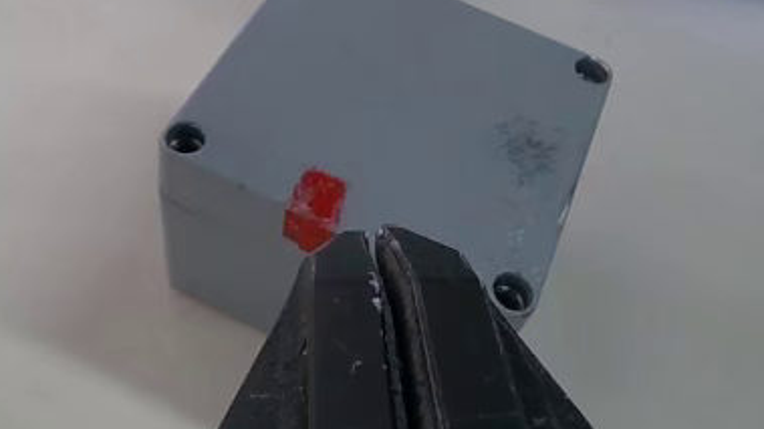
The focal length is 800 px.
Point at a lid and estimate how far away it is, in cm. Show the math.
Pixel: (428, 101)
Edge pixels: (215, 67), (574, 186)
Apparent size = sqrt((574 - 215)**2 + (186 - 67)**2) = 378 px
Physical size ~ 7.3 cm
Distance = focal length * physical size / apparent size = 800 * 7.3 / 378 = 15.4 cm
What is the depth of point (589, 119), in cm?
16.2
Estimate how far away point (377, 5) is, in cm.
17.2
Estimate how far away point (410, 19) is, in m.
0.171
